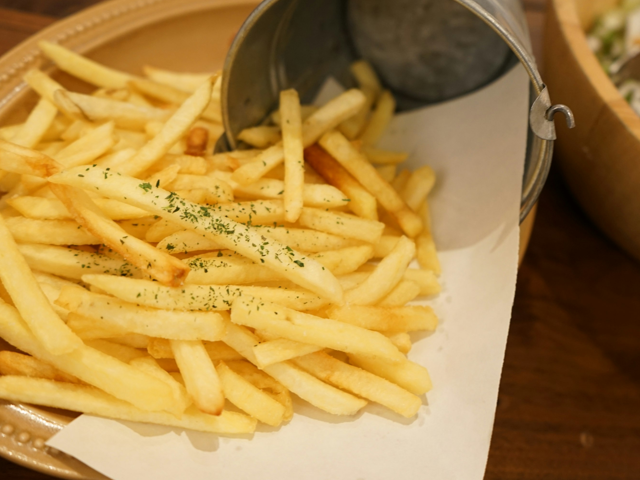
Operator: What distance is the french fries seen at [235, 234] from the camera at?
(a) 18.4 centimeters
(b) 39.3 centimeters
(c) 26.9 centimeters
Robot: a
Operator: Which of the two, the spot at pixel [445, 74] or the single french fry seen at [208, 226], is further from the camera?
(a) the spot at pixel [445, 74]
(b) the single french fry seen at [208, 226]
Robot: a
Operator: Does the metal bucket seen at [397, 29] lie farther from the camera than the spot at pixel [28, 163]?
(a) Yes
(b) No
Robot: a
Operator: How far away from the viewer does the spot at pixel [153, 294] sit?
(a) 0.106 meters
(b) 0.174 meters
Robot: b
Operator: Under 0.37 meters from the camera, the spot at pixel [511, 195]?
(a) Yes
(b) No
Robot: a
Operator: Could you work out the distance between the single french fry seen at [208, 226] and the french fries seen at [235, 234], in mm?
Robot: 8 millimeters
